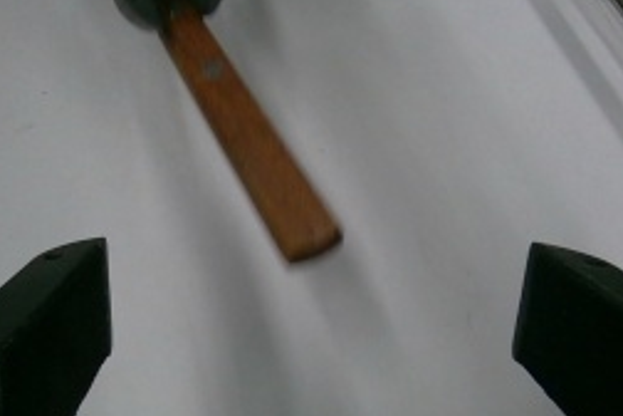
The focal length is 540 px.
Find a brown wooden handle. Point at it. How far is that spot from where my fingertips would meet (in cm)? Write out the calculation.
Where the fingertips would meet: pixel (301, 259), depth ~ 11.2 cm
Brown wooden handle: pixel (297, 219), depth ~ 12.9 cm
Ahead = object depth - fingertip depth = 12.9 - 11.2 = 1.7 cm
Right of the fingertips ~ 0.0 cm
Down from the fingertips ~ -0.9 cm
Total distance = sqrt(ahead**2 + right**2 + down**2) = sqrt(1.7**2 + 0.0**2 + (-0.9)**2) = 1.9 cm
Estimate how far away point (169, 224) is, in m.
0.18
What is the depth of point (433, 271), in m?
0.17
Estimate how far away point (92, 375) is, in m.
0.09
